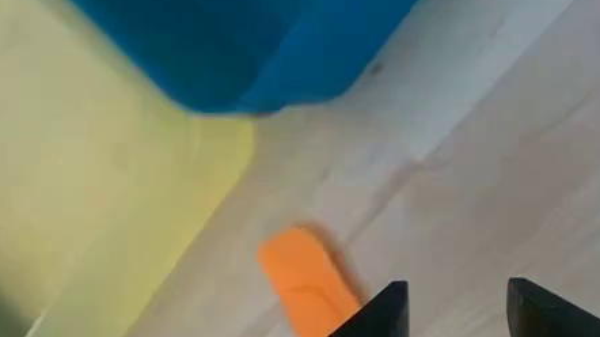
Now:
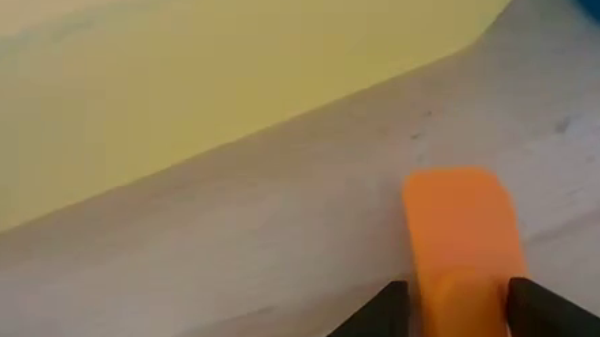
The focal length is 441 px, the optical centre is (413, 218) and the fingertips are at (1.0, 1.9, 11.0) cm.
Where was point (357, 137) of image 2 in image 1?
[230, 232]
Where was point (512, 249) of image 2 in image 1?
[325, 268]
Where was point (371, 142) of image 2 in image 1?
[236, 231]
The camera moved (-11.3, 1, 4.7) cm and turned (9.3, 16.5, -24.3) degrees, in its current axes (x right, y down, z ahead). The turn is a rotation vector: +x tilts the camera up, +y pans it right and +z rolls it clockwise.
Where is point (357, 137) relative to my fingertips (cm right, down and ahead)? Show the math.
Match in image 1: (230, 232)
Lens distortion: small
Corrected for the turn = (230, 232) rotated by (-9.3, -16.5, 24.3) degrees = (55, 190)
Parallax in x = 55 - 357 = -302 px
Pixels from centre = 55 - 413 = -358 px
Depth = (focal length * move right - pixels from centre * move ahead) / parallax = (441 * (-11.3) - (-358) * 4.7) / (-302) = (-4983.3 - (-1682.6)) / (-302) = -3300.7 / (-302) = 10.9 cm
Right of the camera = (x - centre x) * depth / focal length = (357 - 413) * 10.9 / 441 = -1.4 cm
Down from the camera = (y - centre y) * depth / focal length = (137 - 218) * 10.9 / 441 = -2.0 cm
Offset = (right, down, depth) - fingertips = (-1.4, -2.0, 10.9) - (1.0, 1.9, 11.0) = (-2.4, -3.9, -0.1) cm
Between the fingers? no
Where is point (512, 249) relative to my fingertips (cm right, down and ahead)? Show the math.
Match in image 1: (325, 268)
Lens distortion: small
Corrected for the turn = (325, 268) rotated by (-9.3, -16.5, 24.3) degrees = (148, 274)
Parallax in x = 148 - 512 = -364 px
Pixels from centre = 148 - 413 = -265 px
Depth = (focal length * move right - pixels from centre * move ahead) / parallax = (441 * (-11.3) - (-265) * 4.7) / (-364) = (-4983.3 - (-1245.5)) / (-364) = -3737.8 / (-364) = 10.3 cm
Right of the camera = (x - centre x) * depth / focal length = (512 - 413) * 10.3 / 441 = 2.3 cm
Down from the camera = (y - centre y) * depth / focal length = (249 - 218) * 10.3 / 441 = 0.7 cm
Offset = (right, down, depth) - fingertips = (2.3, 0.7, 10.3) - (1.0, 1.9, 11.0) = (1.3, -1.2, -0.7) cm
Between the fingers? maybe
